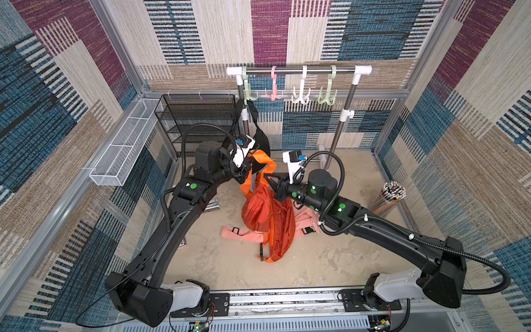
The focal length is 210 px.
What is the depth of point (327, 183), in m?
0.50
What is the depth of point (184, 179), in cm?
52.2
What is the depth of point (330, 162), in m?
1.03
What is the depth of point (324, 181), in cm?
50.9
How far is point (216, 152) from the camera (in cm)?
51.9
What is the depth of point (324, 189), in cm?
50.7
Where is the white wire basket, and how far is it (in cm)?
(141, 116), 90.7 cm
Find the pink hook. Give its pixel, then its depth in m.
(274, 97), 0.760 m
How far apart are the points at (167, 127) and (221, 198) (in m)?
0.49
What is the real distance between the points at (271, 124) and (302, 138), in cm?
20.0
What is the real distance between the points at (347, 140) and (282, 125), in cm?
40.2
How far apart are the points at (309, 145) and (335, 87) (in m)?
0.36
